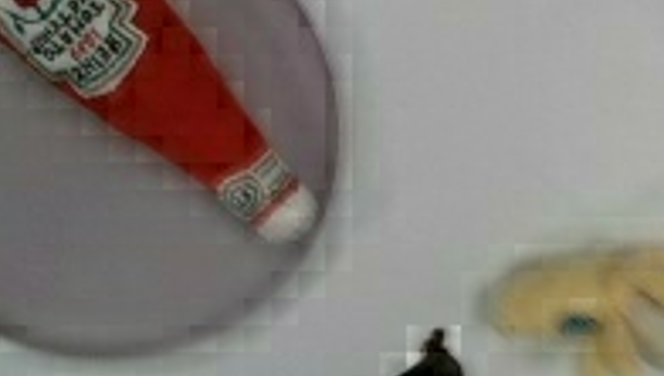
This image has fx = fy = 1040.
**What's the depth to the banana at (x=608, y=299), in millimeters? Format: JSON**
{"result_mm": 540}

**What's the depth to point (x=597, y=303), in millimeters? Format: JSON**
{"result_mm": 540}

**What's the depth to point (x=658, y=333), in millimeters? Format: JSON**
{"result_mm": 540}

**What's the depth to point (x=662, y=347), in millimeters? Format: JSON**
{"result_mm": 540}

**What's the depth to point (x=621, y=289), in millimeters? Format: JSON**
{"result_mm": 540}

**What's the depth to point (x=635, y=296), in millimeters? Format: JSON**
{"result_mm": 540}

